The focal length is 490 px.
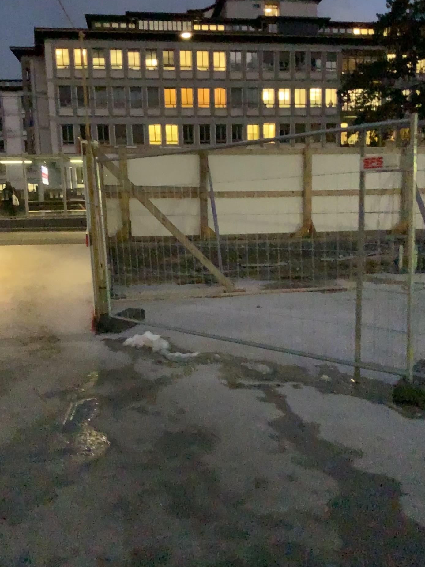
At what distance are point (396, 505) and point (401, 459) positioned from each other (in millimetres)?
433

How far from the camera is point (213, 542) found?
2150mm

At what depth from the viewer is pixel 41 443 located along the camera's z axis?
3050 millimetres

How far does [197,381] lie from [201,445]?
40.4 inches

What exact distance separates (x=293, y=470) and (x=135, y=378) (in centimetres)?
179

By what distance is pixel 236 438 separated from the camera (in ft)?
9.90

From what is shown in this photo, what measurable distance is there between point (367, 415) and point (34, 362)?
9.79ft

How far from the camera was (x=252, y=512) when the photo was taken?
2322mm

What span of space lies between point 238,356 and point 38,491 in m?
2.28

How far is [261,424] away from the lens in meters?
3.19

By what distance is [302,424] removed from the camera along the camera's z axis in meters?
3.16

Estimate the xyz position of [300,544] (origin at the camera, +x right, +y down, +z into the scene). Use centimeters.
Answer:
(38, 112, 211)

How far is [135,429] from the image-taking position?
3.18 m

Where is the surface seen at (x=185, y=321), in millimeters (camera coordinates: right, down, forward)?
(-271, 388, 4955)

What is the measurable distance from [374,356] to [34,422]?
8.48ft

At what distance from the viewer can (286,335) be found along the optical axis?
4.70 m

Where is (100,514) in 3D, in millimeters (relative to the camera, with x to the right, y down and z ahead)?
(-533, 1104, 2349)

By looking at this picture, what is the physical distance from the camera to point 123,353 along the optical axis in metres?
4.69
